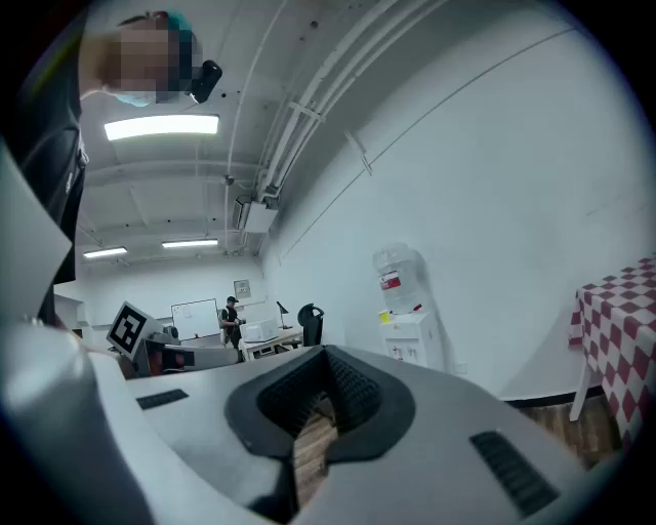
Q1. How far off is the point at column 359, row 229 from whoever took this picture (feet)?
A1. ~5 ft.

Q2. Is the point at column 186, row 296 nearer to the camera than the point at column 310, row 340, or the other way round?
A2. The point at column 310, row 340.

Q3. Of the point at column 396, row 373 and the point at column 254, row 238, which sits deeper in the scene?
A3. The point at column 254, row 238.

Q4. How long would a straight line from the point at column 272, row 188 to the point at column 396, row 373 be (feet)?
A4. ~8 ft.

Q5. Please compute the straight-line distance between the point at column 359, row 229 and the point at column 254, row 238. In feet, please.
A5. ~11 ft.

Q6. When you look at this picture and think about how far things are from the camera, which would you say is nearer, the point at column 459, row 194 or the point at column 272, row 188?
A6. The point at column 459, row 194.

